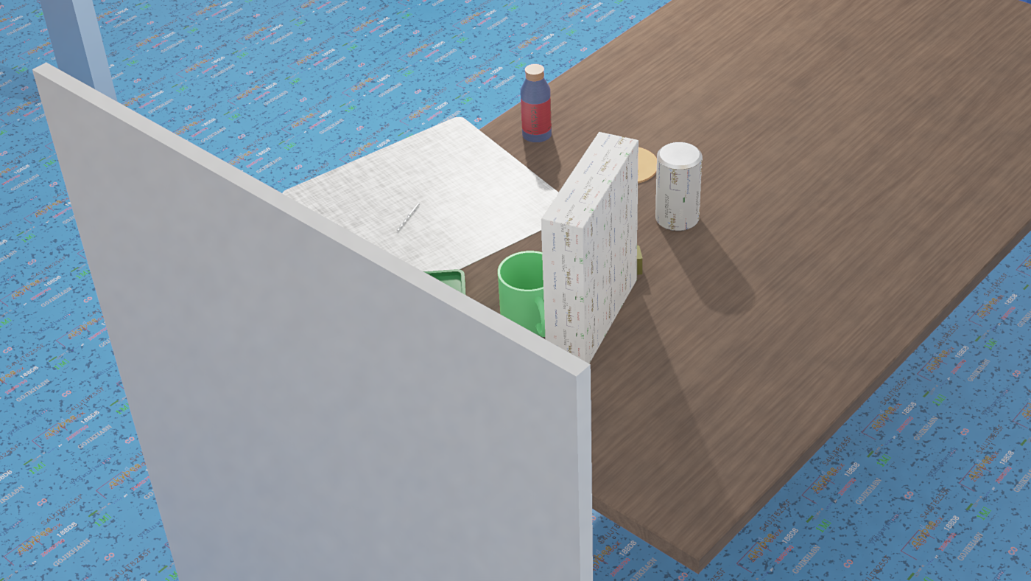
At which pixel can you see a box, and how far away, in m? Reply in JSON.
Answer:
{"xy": [590, 245], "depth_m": 1.965}

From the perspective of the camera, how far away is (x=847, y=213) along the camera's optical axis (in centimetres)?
231.5

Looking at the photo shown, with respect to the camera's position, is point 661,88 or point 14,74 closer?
point 661,88

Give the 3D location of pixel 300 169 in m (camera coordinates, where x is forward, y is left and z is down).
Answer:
(3.533, 0.498, -0.278)

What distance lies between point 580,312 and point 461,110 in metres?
1.758

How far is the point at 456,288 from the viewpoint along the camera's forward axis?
7.259 feet

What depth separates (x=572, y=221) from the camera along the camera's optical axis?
1926 mm

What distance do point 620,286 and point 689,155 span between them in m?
0.240

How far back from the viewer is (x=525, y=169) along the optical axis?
2.433 m

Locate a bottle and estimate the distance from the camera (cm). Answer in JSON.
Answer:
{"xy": [535, 105], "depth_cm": 244.4}

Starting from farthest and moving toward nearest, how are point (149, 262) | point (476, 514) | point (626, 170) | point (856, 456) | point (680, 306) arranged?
1. point (856, 456)
2. point (680, 306)
3. point (626, 170)
4. point (149, 262)
5. point (476, 514)

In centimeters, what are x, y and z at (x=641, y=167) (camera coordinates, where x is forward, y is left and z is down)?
(242.0, -19.9, -19.5)

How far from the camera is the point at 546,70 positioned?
12.508ft

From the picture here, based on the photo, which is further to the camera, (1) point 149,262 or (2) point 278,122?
(2) point 278,122

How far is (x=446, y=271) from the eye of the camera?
2.231 meters

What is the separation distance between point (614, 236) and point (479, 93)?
1.753 metres

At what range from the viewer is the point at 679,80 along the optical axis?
261.2 centimetres

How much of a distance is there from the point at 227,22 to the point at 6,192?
32.79 inches

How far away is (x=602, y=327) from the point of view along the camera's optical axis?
2.104 m
